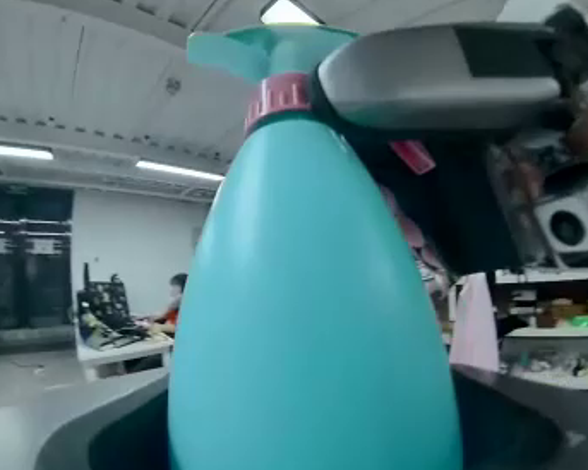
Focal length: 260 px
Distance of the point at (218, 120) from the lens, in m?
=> 2.899
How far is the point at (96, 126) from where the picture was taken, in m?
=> 2.572
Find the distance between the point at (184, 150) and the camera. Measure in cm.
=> 355.6
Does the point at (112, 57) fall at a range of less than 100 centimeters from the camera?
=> no
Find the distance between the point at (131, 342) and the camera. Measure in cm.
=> 150.9
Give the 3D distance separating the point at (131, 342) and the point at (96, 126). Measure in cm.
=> 259.1
